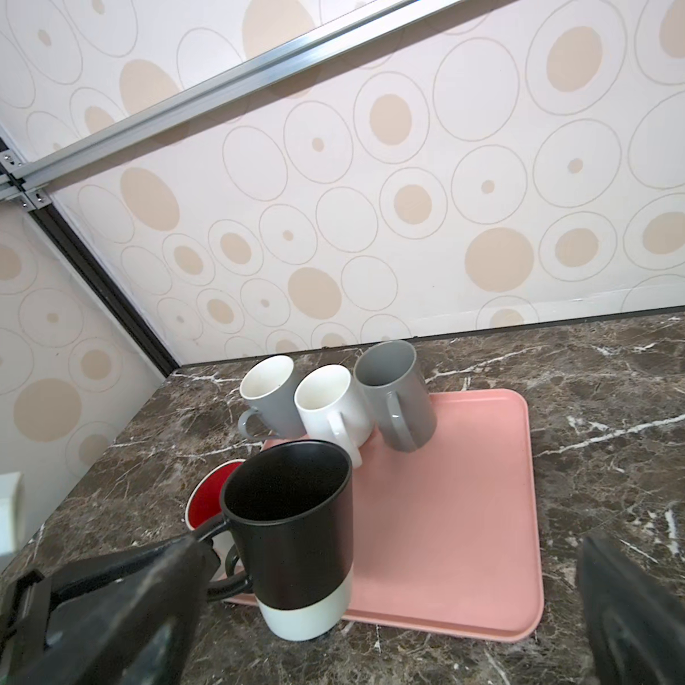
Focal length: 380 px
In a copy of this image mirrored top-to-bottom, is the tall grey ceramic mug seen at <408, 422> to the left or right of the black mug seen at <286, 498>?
right
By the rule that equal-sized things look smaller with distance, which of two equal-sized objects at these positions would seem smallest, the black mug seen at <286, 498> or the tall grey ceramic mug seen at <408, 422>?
the tall grey ceramic mug
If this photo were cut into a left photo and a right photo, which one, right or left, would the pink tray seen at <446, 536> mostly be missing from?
left
